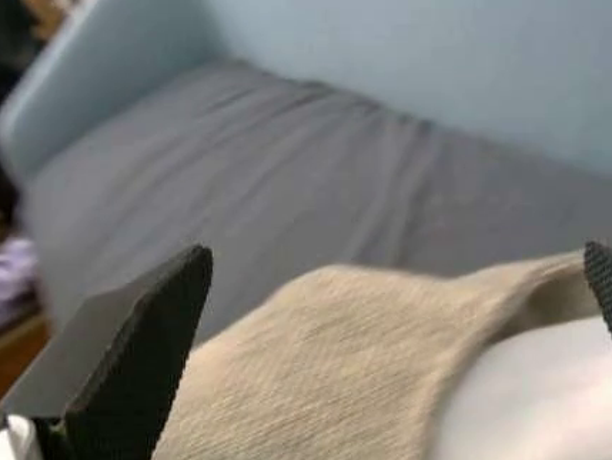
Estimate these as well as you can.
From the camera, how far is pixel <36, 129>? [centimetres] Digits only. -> 124.9
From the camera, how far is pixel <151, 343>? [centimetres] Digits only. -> 9.7
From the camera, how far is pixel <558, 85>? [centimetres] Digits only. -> 53.5
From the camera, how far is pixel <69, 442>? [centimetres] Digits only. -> 7.4
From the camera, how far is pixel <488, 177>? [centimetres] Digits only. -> 55.9
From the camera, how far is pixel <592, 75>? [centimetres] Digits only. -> 49.4
